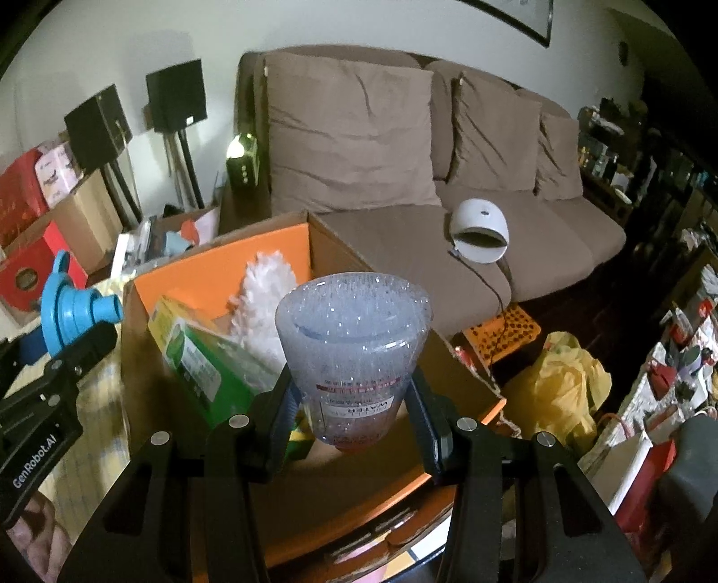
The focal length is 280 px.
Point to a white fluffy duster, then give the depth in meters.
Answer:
(265, 296), 0.273 meters

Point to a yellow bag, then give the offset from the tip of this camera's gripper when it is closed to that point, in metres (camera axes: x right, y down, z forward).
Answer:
(566, 386), offset (0.496, 0.168, 0.345)

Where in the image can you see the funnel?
(72,305)

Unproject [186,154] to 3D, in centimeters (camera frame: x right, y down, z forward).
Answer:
(-55.4, -48.1, 71.7)

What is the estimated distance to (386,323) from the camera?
79 mm

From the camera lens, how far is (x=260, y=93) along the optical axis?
25.09 inches

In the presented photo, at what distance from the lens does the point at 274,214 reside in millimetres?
712

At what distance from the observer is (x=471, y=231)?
0.64 metres

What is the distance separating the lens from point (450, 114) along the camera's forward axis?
0.83m

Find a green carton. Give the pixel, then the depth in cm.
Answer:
(202, 359), 17.2 cm

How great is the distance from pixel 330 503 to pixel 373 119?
867mm

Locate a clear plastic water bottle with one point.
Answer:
(355, 350)

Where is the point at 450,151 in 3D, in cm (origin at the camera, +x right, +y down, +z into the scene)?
(37.7, -55.8, 90.2)

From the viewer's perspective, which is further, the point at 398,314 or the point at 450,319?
the point at 450,319

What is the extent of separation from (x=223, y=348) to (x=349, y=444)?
5.04 inches

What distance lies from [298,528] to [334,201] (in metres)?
0.73

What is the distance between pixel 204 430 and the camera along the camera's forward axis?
209 mm

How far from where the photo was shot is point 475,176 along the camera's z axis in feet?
3.03

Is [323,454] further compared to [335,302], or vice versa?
[323,454]

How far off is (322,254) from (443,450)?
0.30 m

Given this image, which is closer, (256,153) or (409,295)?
(409,295)

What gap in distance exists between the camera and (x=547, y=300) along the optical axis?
1098 mm
